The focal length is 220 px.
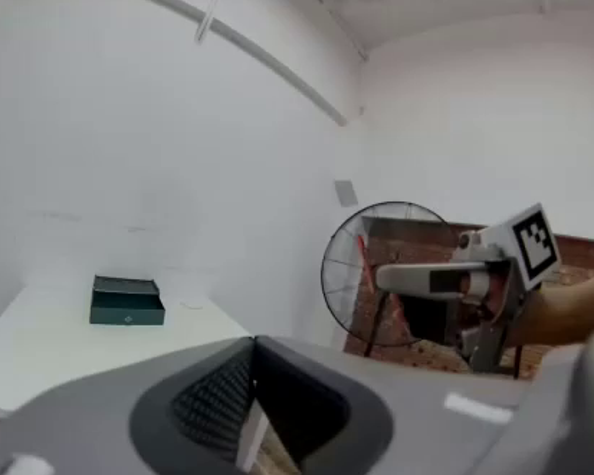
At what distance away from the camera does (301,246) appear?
1409 mm

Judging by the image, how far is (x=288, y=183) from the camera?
1272 mm

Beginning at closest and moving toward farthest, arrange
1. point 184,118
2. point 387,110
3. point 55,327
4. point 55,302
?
point 55,327 < point 55,302 < point 184,118 < point 387,110

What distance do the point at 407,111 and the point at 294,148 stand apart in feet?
3.336

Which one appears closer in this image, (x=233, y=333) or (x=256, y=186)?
(x=233, y=333)

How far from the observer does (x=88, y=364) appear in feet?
0.977

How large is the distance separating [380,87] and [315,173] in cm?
109.2

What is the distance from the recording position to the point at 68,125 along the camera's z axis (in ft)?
1.443

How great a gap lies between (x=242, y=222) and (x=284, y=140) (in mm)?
560

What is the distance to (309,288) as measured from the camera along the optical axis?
1523 millimetres

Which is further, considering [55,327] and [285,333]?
[285,333]

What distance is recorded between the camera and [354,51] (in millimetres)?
1689

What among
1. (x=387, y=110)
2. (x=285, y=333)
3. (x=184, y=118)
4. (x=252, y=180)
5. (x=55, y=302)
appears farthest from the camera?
(x=387, y=110)

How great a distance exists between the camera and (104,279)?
0.583 m

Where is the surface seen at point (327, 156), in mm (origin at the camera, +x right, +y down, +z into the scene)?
(231, -585, 1546)

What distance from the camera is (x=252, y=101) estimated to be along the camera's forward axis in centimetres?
102.3

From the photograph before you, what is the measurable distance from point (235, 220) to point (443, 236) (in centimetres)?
113.9

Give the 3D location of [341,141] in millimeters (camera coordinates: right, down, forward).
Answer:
(370, -746, 1661)

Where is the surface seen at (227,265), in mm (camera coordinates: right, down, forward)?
(-336, 141, 1023)

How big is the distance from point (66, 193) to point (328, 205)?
1.510m

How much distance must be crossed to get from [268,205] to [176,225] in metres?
0.519

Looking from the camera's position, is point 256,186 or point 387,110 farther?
point 387,110

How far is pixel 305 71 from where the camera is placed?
48.26 inches
